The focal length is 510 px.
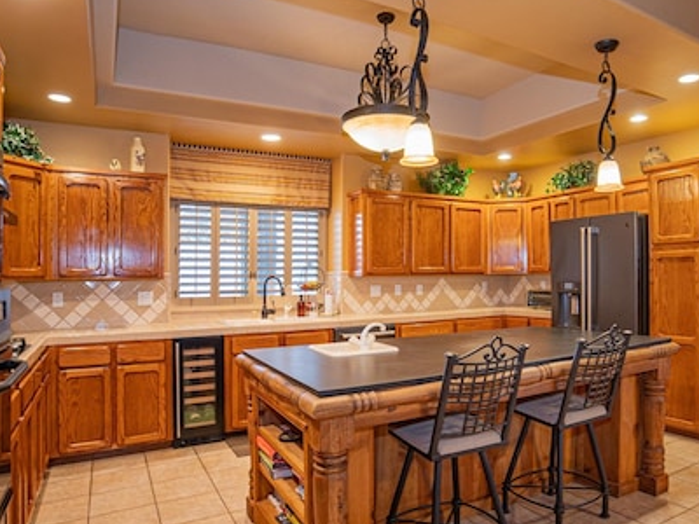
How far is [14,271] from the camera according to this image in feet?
12.5

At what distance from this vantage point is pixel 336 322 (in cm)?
465

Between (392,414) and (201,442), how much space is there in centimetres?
265

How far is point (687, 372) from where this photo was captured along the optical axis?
3893 mm

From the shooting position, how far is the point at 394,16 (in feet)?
11.2

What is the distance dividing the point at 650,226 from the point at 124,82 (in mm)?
4256

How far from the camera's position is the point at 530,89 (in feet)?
15.6

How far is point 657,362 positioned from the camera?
9.54 ft

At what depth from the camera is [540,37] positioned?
291 centimetres

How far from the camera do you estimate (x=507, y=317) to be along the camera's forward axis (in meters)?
5.61

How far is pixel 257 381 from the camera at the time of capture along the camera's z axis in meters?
2.59

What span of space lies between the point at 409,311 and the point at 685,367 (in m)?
2.70

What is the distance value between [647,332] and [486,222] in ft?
7.00

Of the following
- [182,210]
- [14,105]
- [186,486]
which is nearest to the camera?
[186,486]

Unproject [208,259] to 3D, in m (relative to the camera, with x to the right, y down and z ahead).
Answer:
(-1.31, -0.01, 4.98)

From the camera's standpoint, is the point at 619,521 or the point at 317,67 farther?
the point at 317,67

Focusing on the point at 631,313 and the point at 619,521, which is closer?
the point at 619,521

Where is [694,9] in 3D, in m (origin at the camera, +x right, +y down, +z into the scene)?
(1.99, -1.44, 2.91)

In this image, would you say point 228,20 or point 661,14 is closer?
point 661,14

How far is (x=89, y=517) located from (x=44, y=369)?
97cm

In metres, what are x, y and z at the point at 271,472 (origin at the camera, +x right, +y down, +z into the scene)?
(-0.37, 1.02, 2.46)

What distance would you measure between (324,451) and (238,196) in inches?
137

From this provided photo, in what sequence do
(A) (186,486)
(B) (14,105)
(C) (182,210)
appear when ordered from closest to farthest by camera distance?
1. (A) (186,486)
2. (B) (14,105)
3. (C) (182,210)
